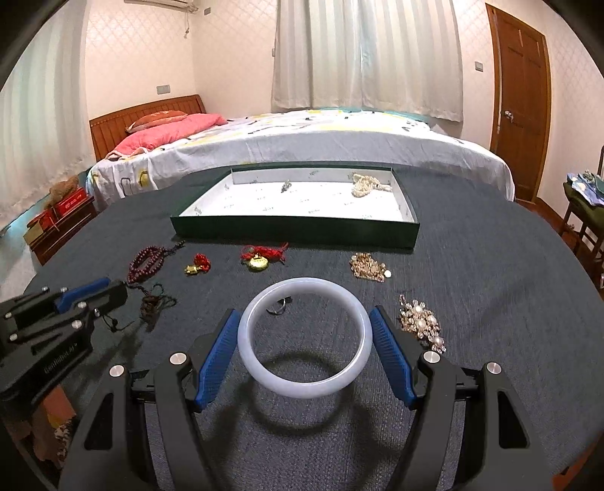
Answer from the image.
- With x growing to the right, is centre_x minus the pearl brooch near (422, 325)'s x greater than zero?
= no
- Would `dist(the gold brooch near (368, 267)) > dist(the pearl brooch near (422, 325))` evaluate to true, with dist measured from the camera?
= yes
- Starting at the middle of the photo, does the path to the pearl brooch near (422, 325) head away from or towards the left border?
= away from
